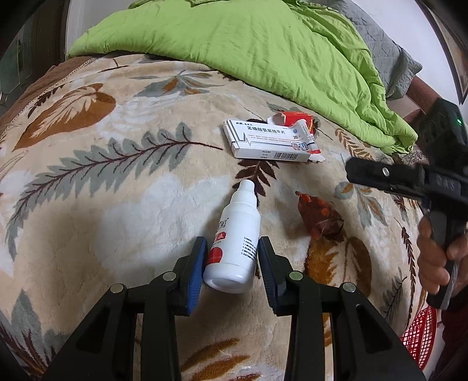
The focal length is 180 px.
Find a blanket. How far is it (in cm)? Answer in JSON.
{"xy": [303, 53], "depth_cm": 37.4}
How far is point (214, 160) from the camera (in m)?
0.17
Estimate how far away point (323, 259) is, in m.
0.15
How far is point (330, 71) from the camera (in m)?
0.42
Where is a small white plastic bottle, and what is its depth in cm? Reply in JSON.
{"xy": [231, 262], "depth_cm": 9.2}
